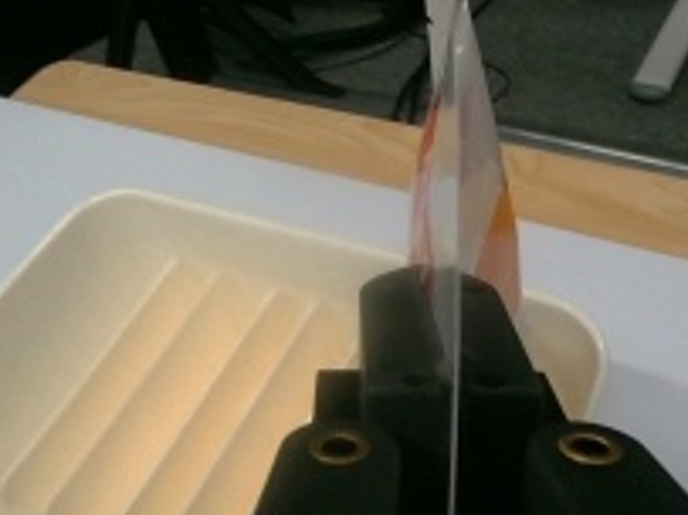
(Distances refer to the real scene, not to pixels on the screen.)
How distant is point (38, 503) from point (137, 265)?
Around 11.5 cm.

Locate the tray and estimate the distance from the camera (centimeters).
(11, 337), 31.1 cm

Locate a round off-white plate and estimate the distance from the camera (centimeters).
Can't see any round off-white plate.

